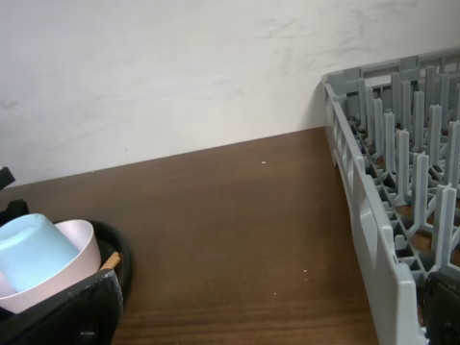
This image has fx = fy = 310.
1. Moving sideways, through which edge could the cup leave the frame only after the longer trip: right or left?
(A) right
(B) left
A
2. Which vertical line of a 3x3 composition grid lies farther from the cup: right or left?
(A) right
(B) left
A
